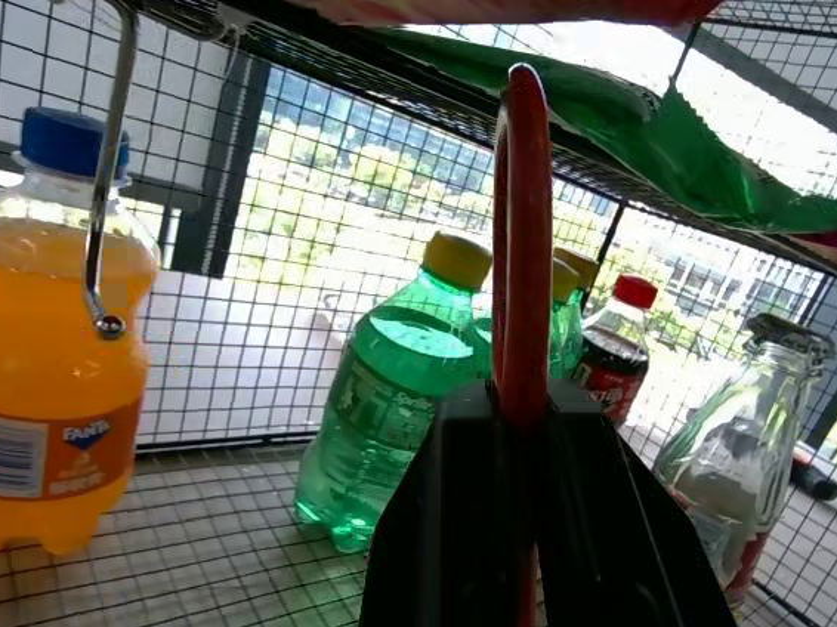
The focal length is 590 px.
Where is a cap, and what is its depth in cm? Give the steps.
Location: (456, 259)
Edges: (447, 280), (467, 239)
Size in pixels = √((467 - 447)² + (280 - 239)²) = 46 px
True size ≈ 1.9 cm
Depth = focal length × true size / size in pixels = 590 × 1.9 / 46 = 24.4 cm
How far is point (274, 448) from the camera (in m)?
0.353
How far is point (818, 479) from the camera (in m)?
0.641
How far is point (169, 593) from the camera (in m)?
0.234
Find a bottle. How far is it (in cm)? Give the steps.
Location: (65, 385)
Edges: (71, 113), (71, 550)
Size in pixels = 550 - 113 = 437 px
True size ≈ 16.7 cm
Depth = focal length × true size / size in pixels = 590 × 16.7 / 437 = 22.5 cm
